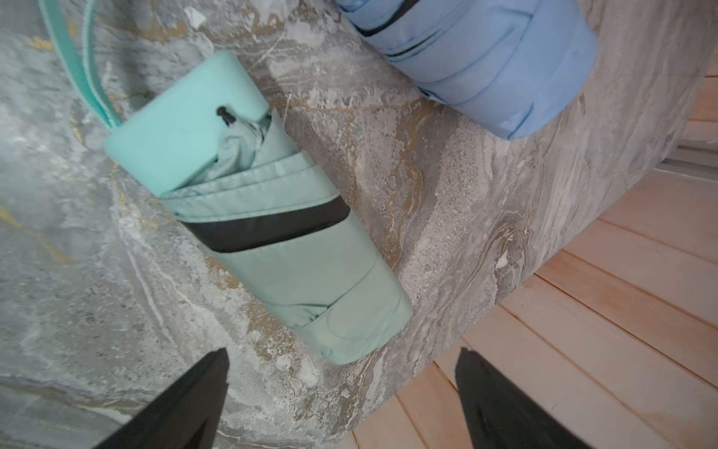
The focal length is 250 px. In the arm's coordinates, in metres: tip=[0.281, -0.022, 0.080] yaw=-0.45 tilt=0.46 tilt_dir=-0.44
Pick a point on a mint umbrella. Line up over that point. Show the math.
Mint umbrella: at (279, 240)
Going straight down, the gripper lands at: (314, 300)
Gap right in the picture ≈ -0.012 m
Gap up in the picture ≈ 0.035 m
Picture right, in the arm's axes = (cos(yaw), sin(yaw)) = (cos(-0.45), sin(-0.45)) = (0.900, -0.435)
Picture up, in the arm's axes = (-sin(yaw), cos(yaw)) = (0.435, 0.900)
Move = gap right × picture right + gap up × picture up = -0.012 × (0.900, -0.435) + 0.035 × (0.435, 0.900) = (0.004, 0.037) m
Target = tip + move = (0.281, -0.022) + (0.004, 0.037) = (0.285, 0.015) m
Length of the move = √(0.004² + 0.037²) = 0.037 m
Lined up already (within 0.02 m)? 0.037 ≥ 0.02, so no
